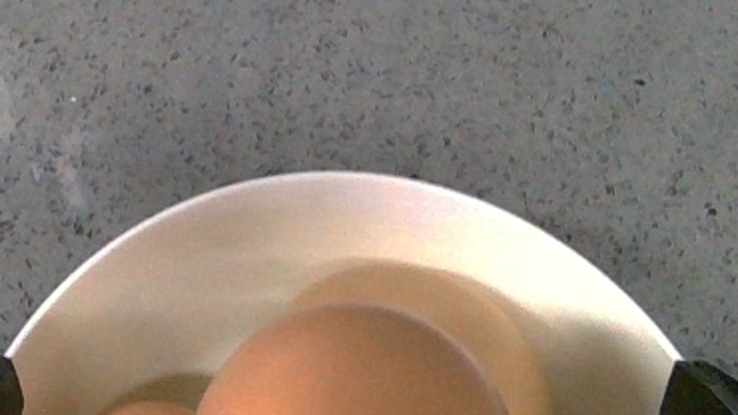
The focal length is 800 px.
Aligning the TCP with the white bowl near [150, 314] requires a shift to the left.
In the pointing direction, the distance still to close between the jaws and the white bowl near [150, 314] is 1.5 in.
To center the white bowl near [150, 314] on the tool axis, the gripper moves 1.1 in left and 0.8 in down.
